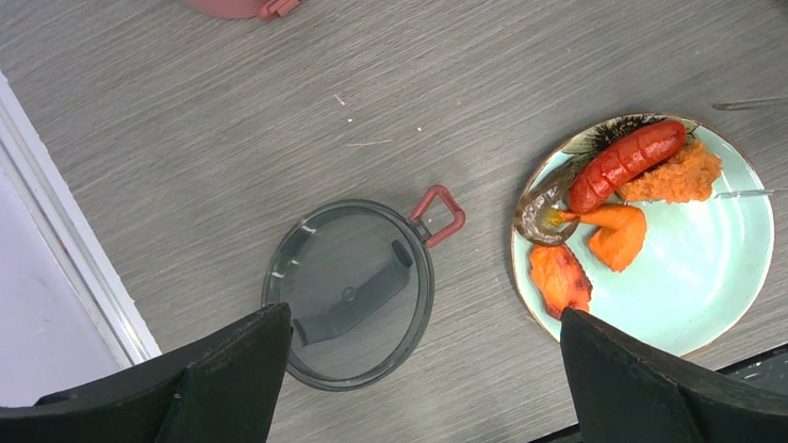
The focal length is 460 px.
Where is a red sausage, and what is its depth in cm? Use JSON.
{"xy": [656, 141], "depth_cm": 32.1}
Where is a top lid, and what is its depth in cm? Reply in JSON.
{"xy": [348, 276], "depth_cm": 38.9}
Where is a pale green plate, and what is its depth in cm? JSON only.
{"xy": [685, 292], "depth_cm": 37.2}
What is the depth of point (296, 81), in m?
0.364
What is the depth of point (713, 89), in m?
0.351
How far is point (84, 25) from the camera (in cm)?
36.3
